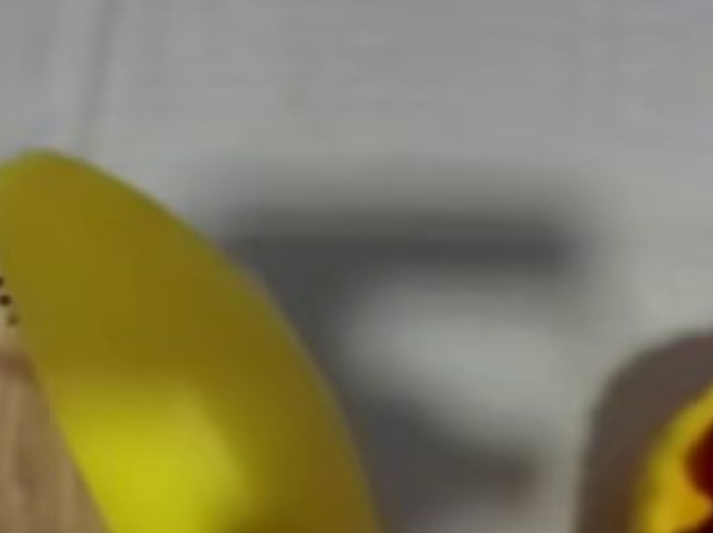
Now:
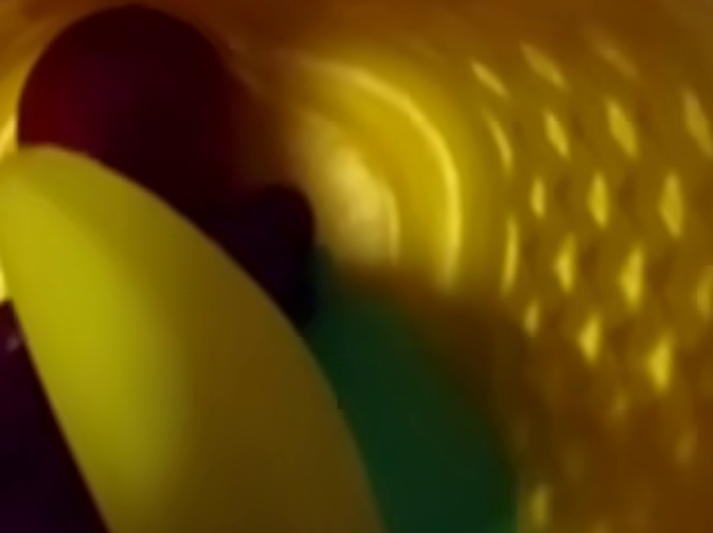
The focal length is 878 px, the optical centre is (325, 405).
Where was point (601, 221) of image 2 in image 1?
out of view
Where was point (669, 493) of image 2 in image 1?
out of view
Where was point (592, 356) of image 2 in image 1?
out of view
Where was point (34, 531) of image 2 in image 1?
out of view
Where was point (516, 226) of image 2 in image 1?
out of view
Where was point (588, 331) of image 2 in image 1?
out of view
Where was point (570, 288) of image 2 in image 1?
out of view
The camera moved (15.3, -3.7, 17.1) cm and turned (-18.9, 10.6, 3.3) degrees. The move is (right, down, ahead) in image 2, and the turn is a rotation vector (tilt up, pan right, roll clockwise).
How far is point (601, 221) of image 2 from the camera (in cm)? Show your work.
In image 1: out of view, so can't triangulate
Depth by eye ≈ 17.4 cm
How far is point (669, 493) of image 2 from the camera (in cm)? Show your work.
In image 1: out of view, so can't triangulate
Depth by eye ≈ 16.2 cm
